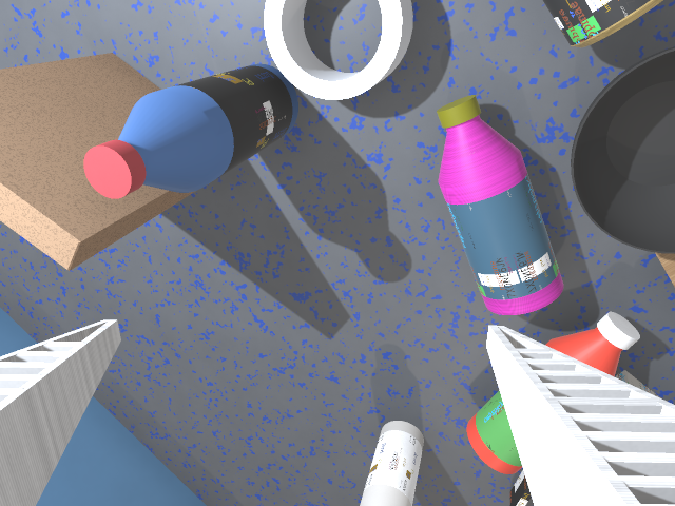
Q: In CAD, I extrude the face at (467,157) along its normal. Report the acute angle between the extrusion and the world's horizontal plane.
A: 60 deg
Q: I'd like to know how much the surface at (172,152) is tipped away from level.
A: 64 deg
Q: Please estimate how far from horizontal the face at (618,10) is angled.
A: 13 deg
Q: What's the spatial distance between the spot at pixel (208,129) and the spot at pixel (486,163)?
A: 19 centimetres
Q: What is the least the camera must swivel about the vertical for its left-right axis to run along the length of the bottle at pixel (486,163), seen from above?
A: 65 deg
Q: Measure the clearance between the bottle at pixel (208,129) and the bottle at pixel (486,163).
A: 12 centimetres
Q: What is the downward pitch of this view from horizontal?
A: 59 deg
